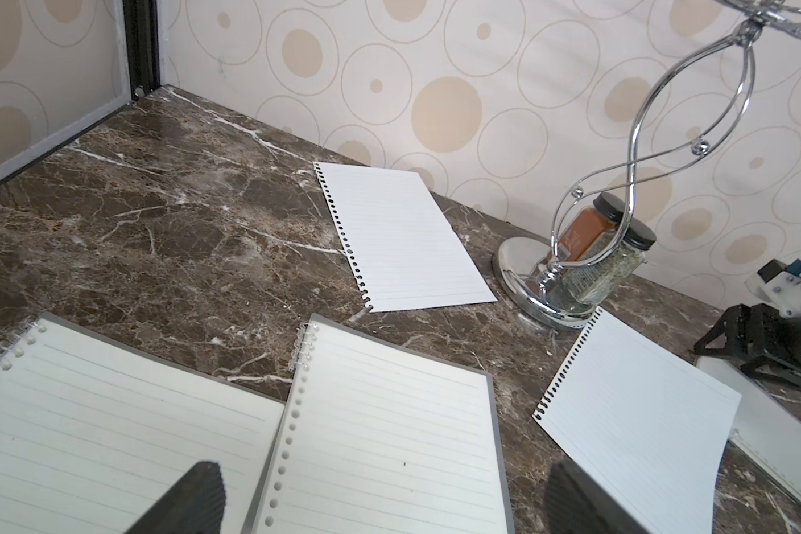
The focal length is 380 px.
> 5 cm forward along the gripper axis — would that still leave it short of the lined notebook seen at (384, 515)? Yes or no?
Yes.
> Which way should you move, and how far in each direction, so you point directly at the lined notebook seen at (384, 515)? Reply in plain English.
To line the gripper up with the lined notebook seen at (384, 515), it should move 0.2 cm to the right and 17.4 cm down.
